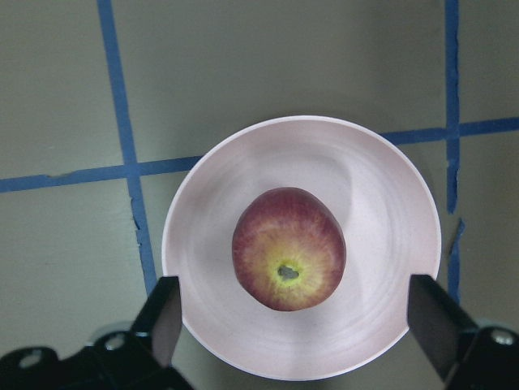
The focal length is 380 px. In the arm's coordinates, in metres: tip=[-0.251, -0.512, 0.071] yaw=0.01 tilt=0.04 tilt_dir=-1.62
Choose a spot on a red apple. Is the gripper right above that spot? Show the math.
Red apple: pixel (289, 247)
Where the gripper would land: (288, 235)
Offset right in the image ≈ 0.000 m
Offset up in the image ≈ -0.006 m
Image right, in the arm's axes = (cos(yaw), sin(yaw)) = (cos(0.01), sin(0.01)) = (1.000, 0.010)
Image up, in the arm's axes = (-sin(yaw), cos(yaw)) = (-0.010, 1.000)
Move = offset right × image right + offset up × image up = 0.000 × (1.000, 0.010) + (-0.006) × (-0.010, 1.000) = (0.000, -0.006) m
New position = tip + move = (-0.251, -0.512) + (0.000, -0.006) = (-0.251, -0.518) m
Distance to move = √(0.000² + (-0.006)²) = 0.006 m
Lined up (within 0.02 m)? 0.006 < 0.02, so yes
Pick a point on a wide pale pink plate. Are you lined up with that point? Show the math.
Wide pale pink plate: pixel (377, 195)
Where the gripper would land: (288, 235)
Offset right in the image ≈ 0.066 m
Offset up in the image ≈ 0.005 m
Image right, in the arm's axes = (cos(yaw), sin(yaw)) = (cos(0.01), sin(0.01)) = (1.000, 0.010)
Image up, in the arm's axes = (-sin(yaw), cos(yaw)) = (-0.010, 1.000)
Move = offset right × image right + offset up × image up = 0.066 × (1.000, 0.010) + 0.005 × (-0.010, 1.000) = (0.066, 0.006) m
New position = tip + move = (-0.251, -0.512) + (0.066, 0.006) = (-0.185, -0.506) m
Distance to move = √(0.066² + 0.006²) = 0.066 m
Lined up (within 0.02 m)? 0.066 ≥ 0.02, so no
